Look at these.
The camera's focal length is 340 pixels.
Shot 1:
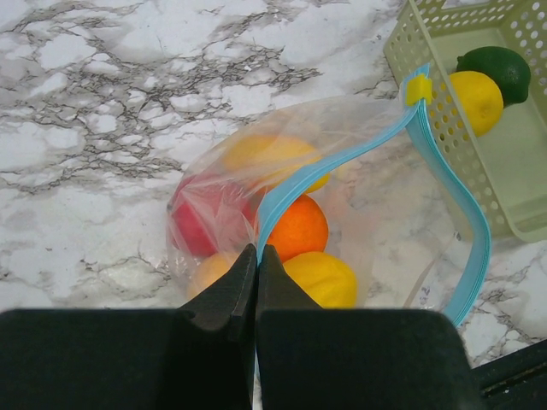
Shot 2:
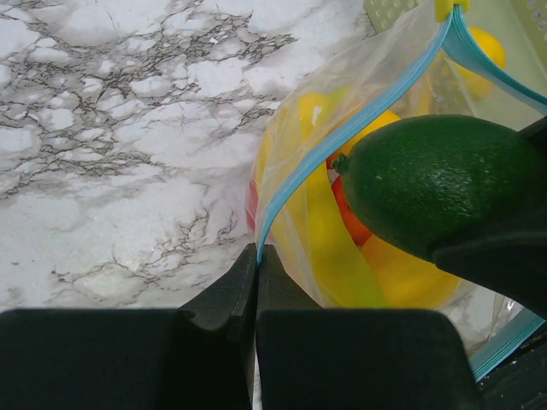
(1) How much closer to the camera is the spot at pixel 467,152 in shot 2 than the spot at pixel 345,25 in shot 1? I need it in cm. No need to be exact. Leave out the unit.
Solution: 32
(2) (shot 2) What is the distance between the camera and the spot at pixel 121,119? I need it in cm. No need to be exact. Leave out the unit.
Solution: 33
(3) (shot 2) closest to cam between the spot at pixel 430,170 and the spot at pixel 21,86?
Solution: spot at pixel 430,170
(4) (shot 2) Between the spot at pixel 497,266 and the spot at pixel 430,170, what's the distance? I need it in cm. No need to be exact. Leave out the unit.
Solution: 4
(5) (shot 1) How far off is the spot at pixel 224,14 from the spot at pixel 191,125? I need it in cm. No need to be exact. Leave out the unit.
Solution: 16
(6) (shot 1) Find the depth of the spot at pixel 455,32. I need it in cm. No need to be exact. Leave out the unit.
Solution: 46
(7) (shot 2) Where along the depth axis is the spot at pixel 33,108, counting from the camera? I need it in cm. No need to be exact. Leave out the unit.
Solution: 32
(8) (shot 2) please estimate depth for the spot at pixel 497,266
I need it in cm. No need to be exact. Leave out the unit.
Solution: 11
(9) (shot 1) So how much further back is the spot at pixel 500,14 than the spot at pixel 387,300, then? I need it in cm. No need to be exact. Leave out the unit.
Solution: 8
